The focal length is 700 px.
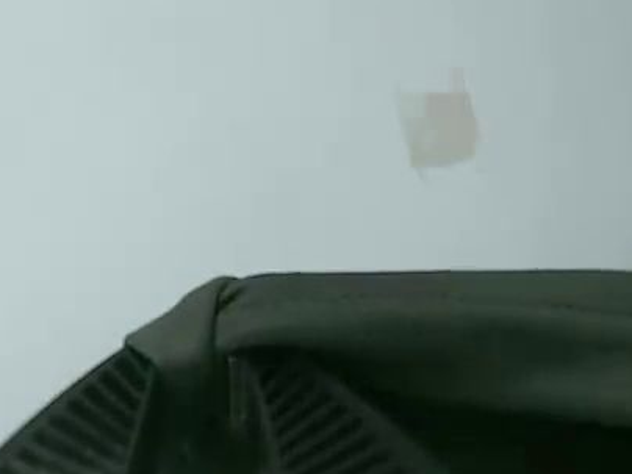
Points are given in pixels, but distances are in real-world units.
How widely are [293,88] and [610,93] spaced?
0.25 metres

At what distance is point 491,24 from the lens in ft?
1.82

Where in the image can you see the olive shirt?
(501, 343)

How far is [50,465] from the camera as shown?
9.3cm

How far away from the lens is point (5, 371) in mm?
545

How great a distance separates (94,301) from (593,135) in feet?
1.37

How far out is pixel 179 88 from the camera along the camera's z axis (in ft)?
1.73

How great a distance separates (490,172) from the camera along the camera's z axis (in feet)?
1.91

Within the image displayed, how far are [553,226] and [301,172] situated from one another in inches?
8.32

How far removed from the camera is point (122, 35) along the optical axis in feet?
1.67

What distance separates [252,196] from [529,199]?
0.22 meters

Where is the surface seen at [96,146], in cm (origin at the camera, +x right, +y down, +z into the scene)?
(-16.7, -6.9, 52.3)

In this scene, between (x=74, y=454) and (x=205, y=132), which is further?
(x=205, y=132)

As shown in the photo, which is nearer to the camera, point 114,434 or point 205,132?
point 114,434

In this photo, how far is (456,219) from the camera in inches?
23.02

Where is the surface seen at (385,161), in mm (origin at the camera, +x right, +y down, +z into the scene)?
(55, -60, 566)

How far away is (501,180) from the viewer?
58.3 centimetres

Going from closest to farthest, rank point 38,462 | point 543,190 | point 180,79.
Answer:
1. point 38,462
2. point 180,79
3. point 543,190
